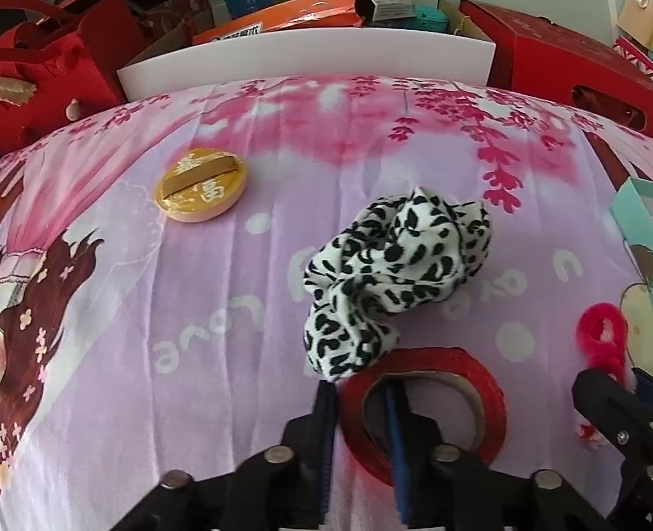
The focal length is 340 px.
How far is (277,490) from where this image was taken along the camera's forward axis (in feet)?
0.213

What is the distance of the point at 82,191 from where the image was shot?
0.208 m

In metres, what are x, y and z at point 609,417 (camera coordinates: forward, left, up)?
(0.077, -0.098, -0.050)

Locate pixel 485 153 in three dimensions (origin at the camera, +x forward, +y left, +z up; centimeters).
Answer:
(19.7, -10.2, 7.7)

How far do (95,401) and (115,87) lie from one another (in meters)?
0.355

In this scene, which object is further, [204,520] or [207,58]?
[207,58]

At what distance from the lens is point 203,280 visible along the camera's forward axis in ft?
0.496

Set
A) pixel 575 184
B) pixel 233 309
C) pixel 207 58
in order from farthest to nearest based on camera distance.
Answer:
pixel 207 58 > pixel 575 184 > pixel 233 309

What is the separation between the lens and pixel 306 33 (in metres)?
0.269

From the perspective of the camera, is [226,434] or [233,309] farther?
[233,309]

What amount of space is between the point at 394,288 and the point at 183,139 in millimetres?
204

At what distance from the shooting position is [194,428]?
0.367ft

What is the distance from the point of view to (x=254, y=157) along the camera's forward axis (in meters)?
0.202

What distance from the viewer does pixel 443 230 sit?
0.098 m

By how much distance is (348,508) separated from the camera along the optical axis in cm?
9.3

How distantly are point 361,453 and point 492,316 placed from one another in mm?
81

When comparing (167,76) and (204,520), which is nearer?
(204,520)

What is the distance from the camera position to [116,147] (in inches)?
9.37

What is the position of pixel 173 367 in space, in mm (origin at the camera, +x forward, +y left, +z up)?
(127, 65, -41)

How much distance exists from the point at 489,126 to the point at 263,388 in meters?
0.231

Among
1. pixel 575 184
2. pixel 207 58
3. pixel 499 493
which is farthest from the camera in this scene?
pixel 207 58

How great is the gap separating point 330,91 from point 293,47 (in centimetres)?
8.5

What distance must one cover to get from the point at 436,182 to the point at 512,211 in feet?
0.151
